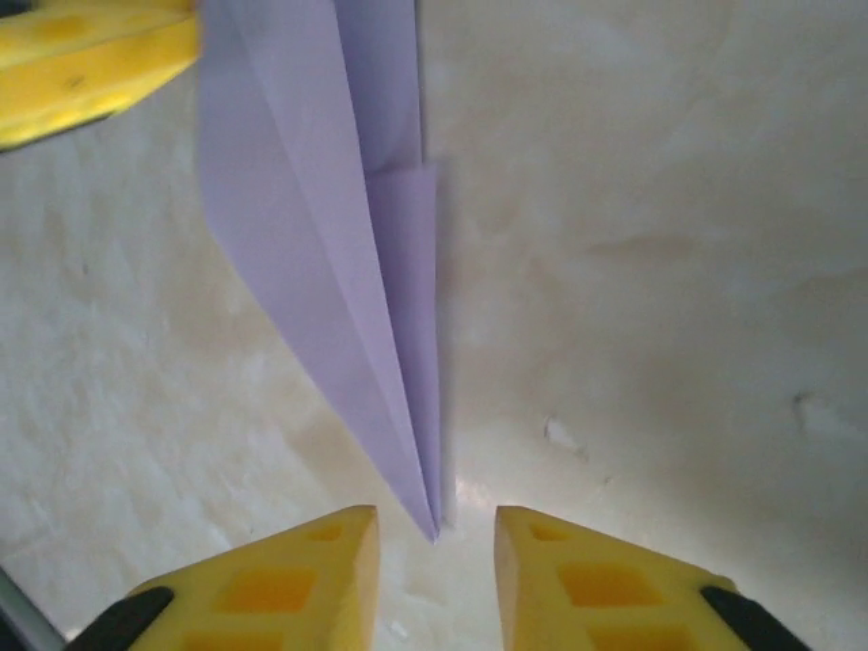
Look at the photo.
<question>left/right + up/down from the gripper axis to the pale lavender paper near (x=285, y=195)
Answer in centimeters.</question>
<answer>Go 4.9 centimetres left and 3.7 centimetres up.</answer>
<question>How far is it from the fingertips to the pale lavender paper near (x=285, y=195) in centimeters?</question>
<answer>Estimated at 12.3 centimetres.</answer>
